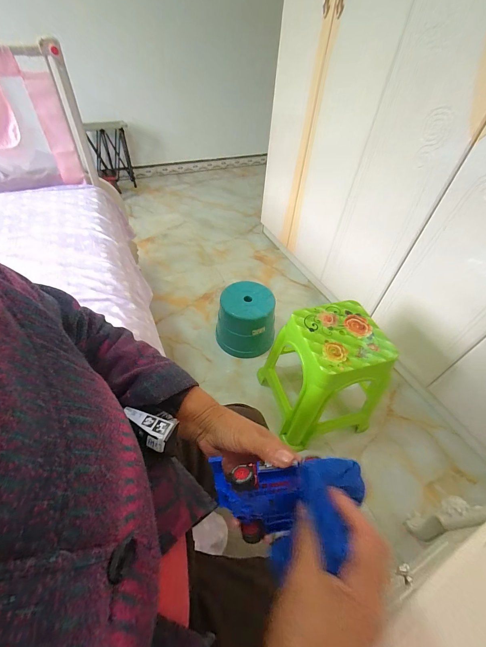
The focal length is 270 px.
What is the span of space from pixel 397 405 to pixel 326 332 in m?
0.592

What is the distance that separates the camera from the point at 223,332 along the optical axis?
4.049 ft

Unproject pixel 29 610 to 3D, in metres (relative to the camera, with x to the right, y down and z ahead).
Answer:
(-0.097, 0.130, 0.125)

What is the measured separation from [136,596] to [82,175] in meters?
1.419

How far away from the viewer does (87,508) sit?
17.4 centimetres

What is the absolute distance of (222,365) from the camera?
1311 mm

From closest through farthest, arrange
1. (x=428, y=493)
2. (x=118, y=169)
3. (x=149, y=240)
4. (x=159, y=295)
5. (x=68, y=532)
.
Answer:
(x=68, y=532), (x=428, y=493), (x=159, y=295), (x=149, y=240), (x=118, y=169)

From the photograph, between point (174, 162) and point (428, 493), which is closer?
point (428, 493)

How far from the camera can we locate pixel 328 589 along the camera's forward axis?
197 millimetres

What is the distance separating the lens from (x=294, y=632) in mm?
184

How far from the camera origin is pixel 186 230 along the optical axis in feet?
6.314

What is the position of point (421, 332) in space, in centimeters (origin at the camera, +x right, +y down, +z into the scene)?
(77.2, 3.5, 116.4)

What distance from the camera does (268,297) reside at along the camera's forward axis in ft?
3.934

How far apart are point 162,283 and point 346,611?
1.547 metres

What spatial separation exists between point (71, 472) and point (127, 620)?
101mm

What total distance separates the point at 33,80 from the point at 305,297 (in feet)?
4.786

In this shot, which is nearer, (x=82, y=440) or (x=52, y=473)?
(x=52, y=473)

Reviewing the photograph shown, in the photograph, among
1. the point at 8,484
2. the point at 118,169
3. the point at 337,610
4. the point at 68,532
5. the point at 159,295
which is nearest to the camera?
the point at 8,484

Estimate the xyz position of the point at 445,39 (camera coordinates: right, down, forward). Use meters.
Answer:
(0.714, -1.005, 0.938)

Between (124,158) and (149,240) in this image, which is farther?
(124,158)

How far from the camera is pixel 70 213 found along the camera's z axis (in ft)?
3.330

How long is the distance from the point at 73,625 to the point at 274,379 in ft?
3.432

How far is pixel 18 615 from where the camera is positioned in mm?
122
